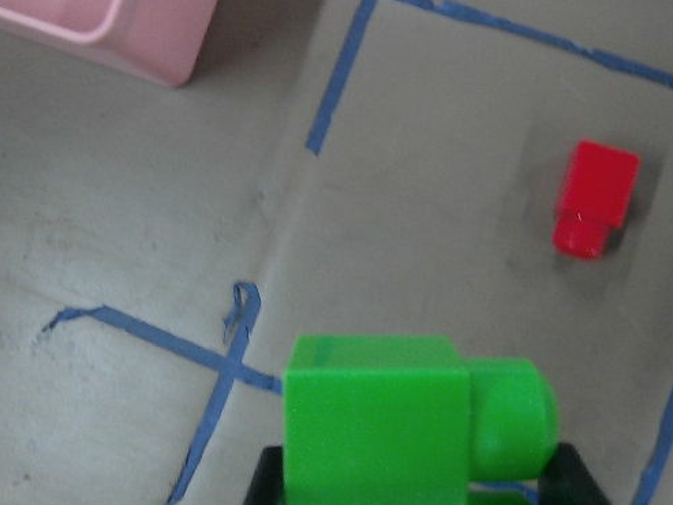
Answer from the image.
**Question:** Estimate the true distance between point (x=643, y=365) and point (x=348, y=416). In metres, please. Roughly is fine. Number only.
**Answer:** 0.27

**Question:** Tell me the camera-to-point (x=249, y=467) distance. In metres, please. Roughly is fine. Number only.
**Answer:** 0.38

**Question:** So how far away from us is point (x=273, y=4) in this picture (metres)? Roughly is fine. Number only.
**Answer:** 0.38

